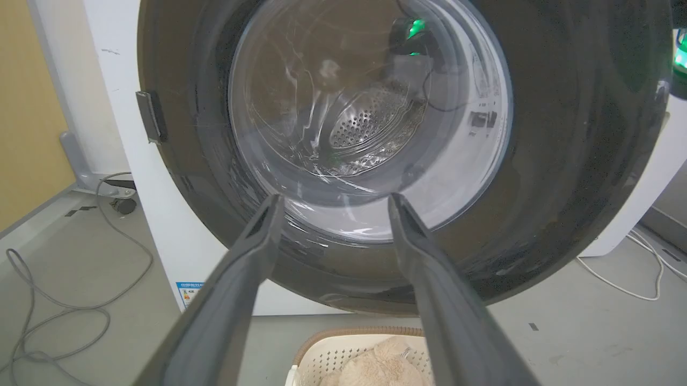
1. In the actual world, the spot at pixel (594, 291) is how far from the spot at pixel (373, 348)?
0.754 meters
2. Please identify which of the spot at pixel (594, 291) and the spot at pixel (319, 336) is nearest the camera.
The spot at pixel (319, 336)
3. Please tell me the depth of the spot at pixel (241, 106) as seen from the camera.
0.352 meters
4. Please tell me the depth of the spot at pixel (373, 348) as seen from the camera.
0.442 meters
